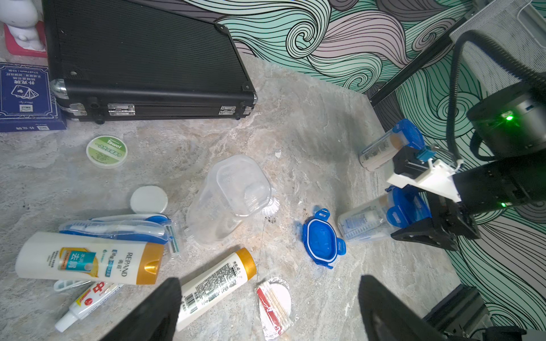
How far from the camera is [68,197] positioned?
242 millimetres

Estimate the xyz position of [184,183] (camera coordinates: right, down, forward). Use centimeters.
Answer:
(-14.0, 1.5, 31.5)

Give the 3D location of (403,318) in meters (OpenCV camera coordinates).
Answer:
(0.046, 0.046, 0.065)

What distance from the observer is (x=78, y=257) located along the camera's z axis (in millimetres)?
196

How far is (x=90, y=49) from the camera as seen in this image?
0.264 metres

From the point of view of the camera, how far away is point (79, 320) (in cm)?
20.8

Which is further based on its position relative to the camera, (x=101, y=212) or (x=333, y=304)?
(x=333, y=304)

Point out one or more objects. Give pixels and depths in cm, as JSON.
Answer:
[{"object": "round white packet", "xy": [149, 199], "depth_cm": 27.7}, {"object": "swab packet", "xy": [273, 300], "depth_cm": 30.6}, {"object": "blue-lidded tub", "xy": [363, 221], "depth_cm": 38.3}, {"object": "mini toothpaste tube", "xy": [88, 300], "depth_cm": 20.6}, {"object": "white bottle", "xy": [50, 260], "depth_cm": 19.0}]

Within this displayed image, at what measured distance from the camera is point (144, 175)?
0.959 ft

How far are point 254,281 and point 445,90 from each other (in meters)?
0.848

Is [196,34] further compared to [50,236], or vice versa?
[196,34]

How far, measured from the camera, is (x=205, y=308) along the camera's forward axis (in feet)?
0.827

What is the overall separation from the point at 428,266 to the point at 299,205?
452 millimetres

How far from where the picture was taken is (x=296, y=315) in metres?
0.314

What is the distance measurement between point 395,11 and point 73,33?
2.458 feet

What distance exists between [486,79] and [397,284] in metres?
0.574

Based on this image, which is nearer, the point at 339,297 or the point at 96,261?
the point at 96,261

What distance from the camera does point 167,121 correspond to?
1.124 ft
